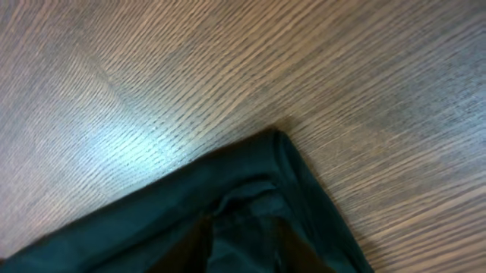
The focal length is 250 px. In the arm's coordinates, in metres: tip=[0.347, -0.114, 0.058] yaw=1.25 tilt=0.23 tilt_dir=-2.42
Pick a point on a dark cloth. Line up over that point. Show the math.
Dark cloth: pixel (248, 185)
Spot straight below the gripper: (260, 161)
Gap right in the picture ≈ -0.008 m
Gap up in the picture ≈ -0.018 m
Picture right, in the arm's axes = (cos(yaw), sin(yaw)) = (cos(1.25), sin(1.25)) = (0.315, 0.949)
Picture up, in the arm's axes = (-sin(yaw), cos(yaw)) = (-0.949, 0.315)
Move = gap right * picture right + gap up * picture up = -0.008 * (0.315, 0.949) + (-0.018) * (-0.949, 0.315) = (0.015, -0.013) m
Target = tip + move = (0.347, -0.114) + (0.015, -0.013) = (0.362, -0.127) m
Length of the move = sqrt(0.015^2 + (-0.013)^2) = 0.01985 m
Lined up already (within 0.02 m)? 0.01985 < 0.02, so yes
